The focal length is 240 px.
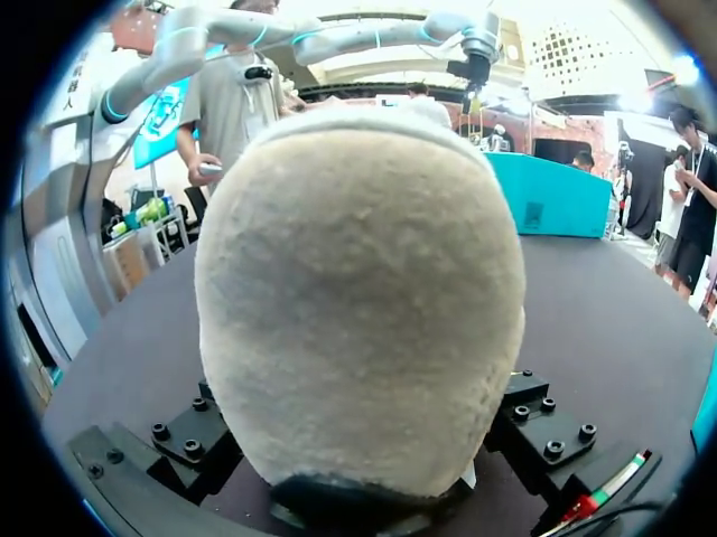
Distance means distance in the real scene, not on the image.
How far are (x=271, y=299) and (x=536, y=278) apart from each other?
10.83 inches

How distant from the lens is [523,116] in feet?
13.174

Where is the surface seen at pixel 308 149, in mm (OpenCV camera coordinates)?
(-13, -24, 39)

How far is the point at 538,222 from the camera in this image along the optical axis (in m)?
0.340

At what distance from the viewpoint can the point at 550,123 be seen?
3.774 m

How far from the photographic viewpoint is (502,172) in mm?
360

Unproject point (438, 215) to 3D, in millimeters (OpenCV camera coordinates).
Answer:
(12, -11, 41)

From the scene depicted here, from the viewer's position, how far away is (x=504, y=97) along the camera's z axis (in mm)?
3920

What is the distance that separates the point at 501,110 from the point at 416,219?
6516mm

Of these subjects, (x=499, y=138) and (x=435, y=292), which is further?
(x=499, y=138)

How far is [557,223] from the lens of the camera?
0.340 m

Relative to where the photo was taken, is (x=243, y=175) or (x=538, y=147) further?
(x=538, y=147)

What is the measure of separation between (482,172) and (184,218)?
247.4 cm

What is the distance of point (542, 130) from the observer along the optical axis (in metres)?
3.944

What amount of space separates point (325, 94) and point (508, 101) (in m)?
4.659

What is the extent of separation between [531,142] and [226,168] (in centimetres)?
653.2

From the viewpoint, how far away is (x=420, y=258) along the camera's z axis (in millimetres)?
42

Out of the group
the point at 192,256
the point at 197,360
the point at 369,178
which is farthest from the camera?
the point at 192,256

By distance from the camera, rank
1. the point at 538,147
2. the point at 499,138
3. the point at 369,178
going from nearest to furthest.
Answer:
the point at 369,178 < the point at 499,138 < the point at 538,147

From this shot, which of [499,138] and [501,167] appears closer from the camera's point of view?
[501,167]

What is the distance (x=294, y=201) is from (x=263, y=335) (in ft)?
0.088

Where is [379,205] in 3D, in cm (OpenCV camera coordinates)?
(0.1, -1.2, 4.0)

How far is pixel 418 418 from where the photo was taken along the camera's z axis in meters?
0.043
